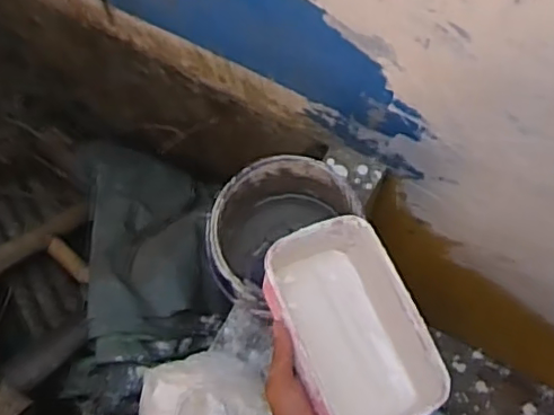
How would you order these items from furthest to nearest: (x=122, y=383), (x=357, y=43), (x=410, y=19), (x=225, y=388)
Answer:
1. (x=122, y=383)
2. (x=225, y=388)
3. (x=357, y=43)
4. (x=410, y=19)

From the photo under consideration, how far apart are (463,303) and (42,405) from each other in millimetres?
970

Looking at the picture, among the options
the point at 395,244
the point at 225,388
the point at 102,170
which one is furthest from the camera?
the point at 395,244

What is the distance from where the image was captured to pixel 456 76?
69.6cm

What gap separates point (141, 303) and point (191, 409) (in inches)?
15.08

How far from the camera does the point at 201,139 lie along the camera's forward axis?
1368 millimetres

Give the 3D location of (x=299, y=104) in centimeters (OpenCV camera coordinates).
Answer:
(3.5, -15.6, 96.3)

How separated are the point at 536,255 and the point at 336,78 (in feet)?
1.376

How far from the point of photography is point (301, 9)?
29.53 inches

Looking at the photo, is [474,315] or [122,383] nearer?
[122,383]

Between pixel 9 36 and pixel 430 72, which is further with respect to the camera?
pixel 9 36

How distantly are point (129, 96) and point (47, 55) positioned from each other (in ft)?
0.573

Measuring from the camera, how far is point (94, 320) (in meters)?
1.132

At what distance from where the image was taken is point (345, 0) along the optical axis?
682mm

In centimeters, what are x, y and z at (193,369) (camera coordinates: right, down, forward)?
(-10.6, 20.8, 85.6)

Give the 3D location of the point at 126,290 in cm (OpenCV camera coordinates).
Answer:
(-25.8, 14.2, 114.8)

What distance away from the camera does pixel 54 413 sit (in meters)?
1.162

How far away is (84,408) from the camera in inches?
47.62

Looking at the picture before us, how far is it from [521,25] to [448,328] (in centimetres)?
113.7

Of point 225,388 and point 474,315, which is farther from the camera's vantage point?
point 474,315

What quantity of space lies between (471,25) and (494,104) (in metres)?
0.121

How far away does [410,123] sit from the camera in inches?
32.57

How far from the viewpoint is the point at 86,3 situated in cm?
109.3
